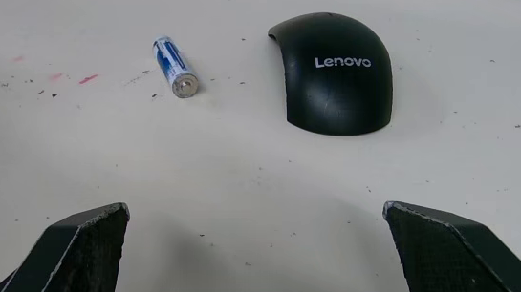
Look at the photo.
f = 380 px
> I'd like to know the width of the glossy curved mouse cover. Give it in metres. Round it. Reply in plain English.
From the image, the width of the glossy curved mouse cover is estimated at 0.05 m.
